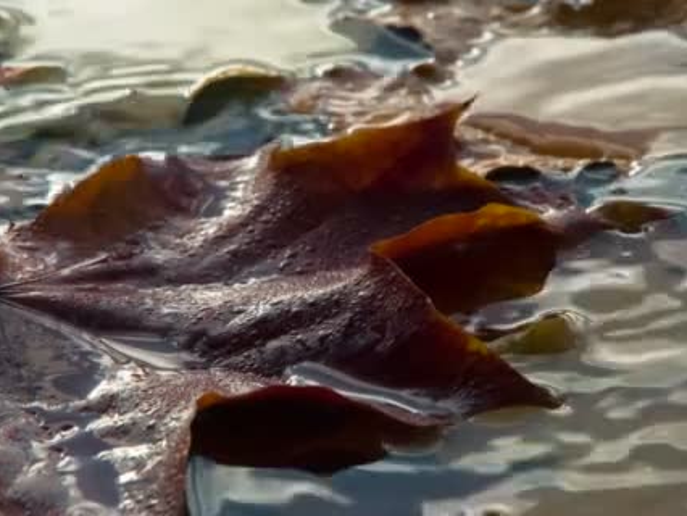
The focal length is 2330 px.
1. how far apart the spot at column 144, row 360 and the fallen leaf at pixel column 229, row 91
Answer in mm.
~143 mm
2. Find the distance between the spot at column 284, row 47 and the camera. Answer in mm.
~617 mm
3. Range to the fallen leaf at pixel column 229, row 91? Answer in mm.
~590 mm
4. is the spot at column 4, row 331 further away than 970 mm from cam
no
